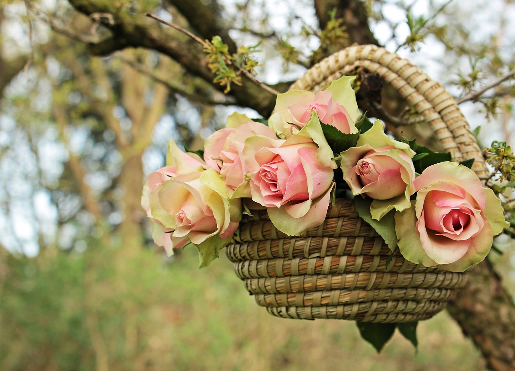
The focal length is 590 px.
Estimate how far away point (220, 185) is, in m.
0.459
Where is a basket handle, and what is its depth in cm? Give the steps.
Location: (409, 91)
Edges: (334, 54), (488, 171)
Size in pixels = √((488 - 334)² + (171 - 54)²) = 193 px
Real size ≈ 17.4 cm
Distance from the camera = focal length × real size / size in pixels = 590 × 17.4 / 193 = 53.2 cm
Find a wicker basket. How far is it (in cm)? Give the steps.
Location: (344, 237)
Edges: (314, 317), (421, 72)
Size in pixels = √((421 - 314)² + (317 - 72)²) = 267 px
Real size ≈ 21.2 cm
Distance from the camera = focal length × real size / size in pixels = 590 × 21.2 / 267 = 46.8 cm
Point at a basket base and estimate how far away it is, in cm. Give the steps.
Location: (362, 311)
Edges: (269, 313), (444, 306)
Size in pixels = √((444 - 269)² + (313 - 306)²) = 175 px
Real size ≈ 14.0 cm
Distance from the camera = focal length × real size / size in pixels = 590 × 14.0 / 175 = 47.2 cm
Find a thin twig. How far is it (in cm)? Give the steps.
Location: (207, 46)
Edges: (145, 13), (277, 94)
Size in pixels = √((277 - 145)² + (94 - 13)²) = 155 px
Real size ≈ 14.3 cm
Distance from the camera = focal length × real size / size in pixels = 590 × 14.3 / 155 = 54.4 cm
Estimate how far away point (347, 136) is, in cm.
44.6
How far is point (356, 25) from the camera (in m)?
0.717
